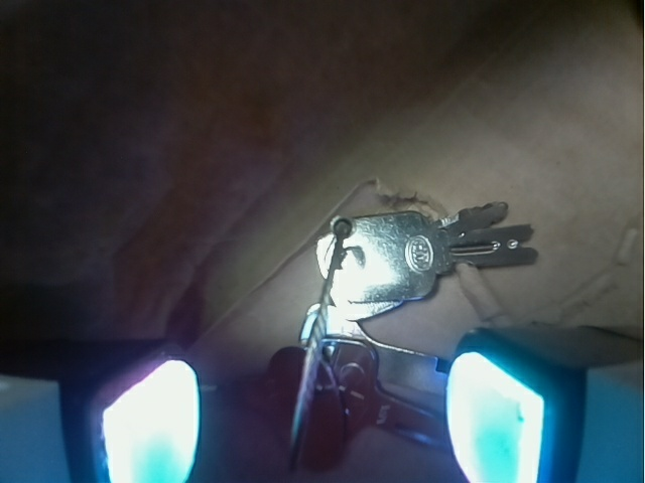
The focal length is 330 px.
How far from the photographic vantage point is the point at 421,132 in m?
0.100

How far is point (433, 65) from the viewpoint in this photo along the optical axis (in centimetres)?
10.1

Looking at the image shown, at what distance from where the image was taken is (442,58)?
100 mm

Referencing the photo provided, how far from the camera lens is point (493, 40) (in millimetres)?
97

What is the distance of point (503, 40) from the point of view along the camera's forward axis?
0.095 meters

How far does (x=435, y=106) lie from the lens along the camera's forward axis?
10.0cm
